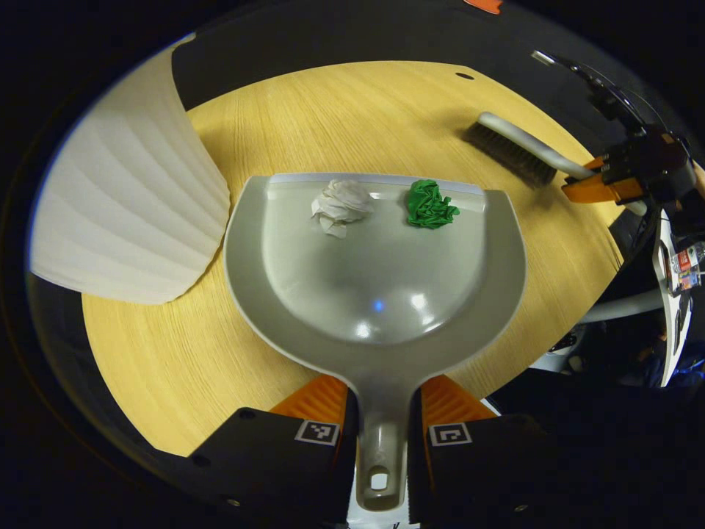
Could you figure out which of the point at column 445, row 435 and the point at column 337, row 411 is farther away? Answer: point at column 337, row 411
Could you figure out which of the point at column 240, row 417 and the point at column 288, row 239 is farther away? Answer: point at column 288, row 239
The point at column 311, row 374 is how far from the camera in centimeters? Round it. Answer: 13
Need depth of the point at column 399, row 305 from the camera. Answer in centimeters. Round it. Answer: 13
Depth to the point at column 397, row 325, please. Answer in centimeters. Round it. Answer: 12
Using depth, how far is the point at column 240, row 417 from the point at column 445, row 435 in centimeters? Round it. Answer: 8
